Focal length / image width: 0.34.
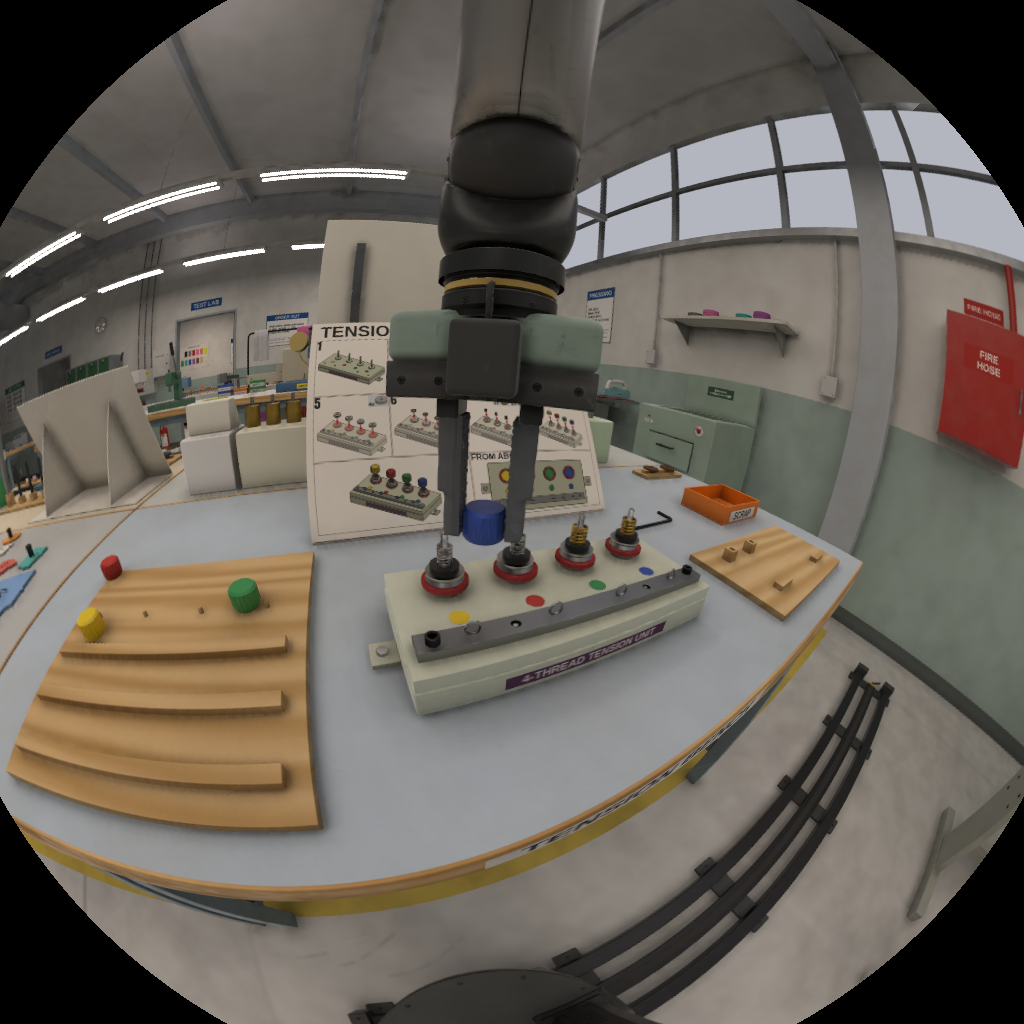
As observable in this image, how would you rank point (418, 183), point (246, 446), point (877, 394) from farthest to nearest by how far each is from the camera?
point (418, 183)
point (877, 394)
point (246, 446)

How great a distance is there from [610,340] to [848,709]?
3310mm

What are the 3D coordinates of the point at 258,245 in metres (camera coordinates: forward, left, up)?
(2.719, 3.202, 3.366)

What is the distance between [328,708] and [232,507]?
0.434 m

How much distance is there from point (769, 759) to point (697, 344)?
2.548 meters

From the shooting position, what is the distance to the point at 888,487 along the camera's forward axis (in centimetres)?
109.2

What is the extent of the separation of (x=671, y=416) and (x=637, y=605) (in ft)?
6.376

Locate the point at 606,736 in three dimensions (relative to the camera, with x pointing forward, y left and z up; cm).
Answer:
(18.7, -6.0, -14.2)

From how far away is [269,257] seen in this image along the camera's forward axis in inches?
141.58

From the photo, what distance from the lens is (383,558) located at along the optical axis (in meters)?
0.364

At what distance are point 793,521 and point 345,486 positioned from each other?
2323 millimetres

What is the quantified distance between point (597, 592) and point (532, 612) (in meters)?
0.069

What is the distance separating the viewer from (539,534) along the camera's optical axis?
45.0cm

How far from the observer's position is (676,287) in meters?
2.183

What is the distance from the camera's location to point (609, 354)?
119.89 inches

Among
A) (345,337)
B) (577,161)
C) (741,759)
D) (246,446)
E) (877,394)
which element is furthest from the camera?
(877,394)

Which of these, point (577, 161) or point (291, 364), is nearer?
point (577, 161)

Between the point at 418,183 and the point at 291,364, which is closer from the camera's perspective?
the point at 291,364

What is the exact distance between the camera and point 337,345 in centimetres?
40.1

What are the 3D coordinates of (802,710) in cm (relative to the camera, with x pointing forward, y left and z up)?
(89.9, -114.7, -78.3)

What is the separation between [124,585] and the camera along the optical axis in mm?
211

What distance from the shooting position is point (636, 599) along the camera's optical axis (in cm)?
25.9

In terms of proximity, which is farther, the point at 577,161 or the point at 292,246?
the point at 292,246
